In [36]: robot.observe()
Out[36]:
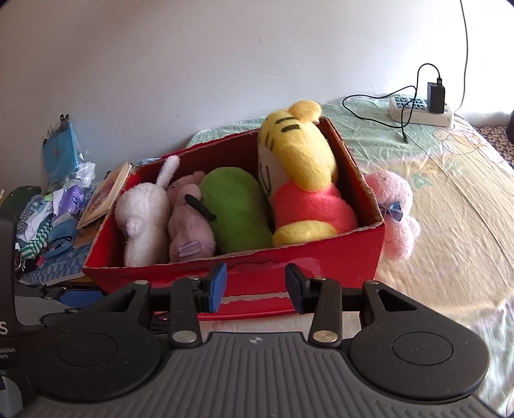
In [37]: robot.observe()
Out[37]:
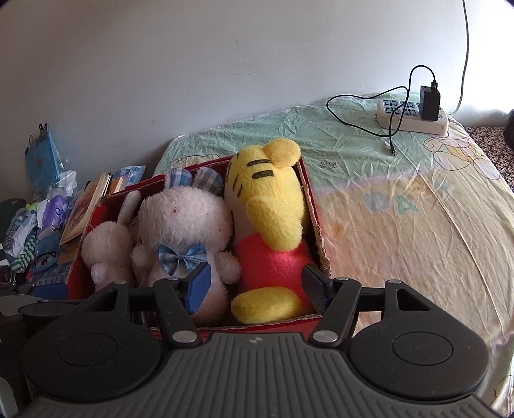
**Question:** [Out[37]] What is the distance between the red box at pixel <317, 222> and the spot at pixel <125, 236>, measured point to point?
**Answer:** 8.7 inches

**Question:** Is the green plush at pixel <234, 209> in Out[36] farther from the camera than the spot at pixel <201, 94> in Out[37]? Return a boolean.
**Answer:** false

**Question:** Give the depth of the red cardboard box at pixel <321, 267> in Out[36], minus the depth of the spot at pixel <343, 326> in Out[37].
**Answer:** 4.6 inches

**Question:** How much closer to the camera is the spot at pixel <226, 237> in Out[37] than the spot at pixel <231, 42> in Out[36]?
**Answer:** 12.0 inches

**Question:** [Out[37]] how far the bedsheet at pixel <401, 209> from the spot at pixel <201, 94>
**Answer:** 21.0 inches

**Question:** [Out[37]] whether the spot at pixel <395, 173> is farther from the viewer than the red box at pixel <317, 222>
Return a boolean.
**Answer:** true

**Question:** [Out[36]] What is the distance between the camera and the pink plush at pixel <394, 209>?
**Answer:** 9.8 inches

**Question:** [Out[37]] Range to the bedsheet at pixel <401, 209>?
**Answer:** 12.1 inches

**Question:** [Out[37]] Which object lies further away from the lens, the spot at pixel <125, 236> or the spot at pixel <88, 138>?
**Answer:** the spot at pixel <88, 138>

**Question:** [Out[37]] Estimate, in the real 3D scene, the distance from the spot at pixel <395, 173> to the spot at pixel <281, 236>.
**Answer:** 11.8 inches

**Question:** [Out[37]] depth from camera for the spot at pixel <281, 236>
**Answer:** 6.5 inches

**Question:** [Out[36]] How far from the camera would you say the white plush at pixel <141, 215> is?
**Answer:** 9.6 inches

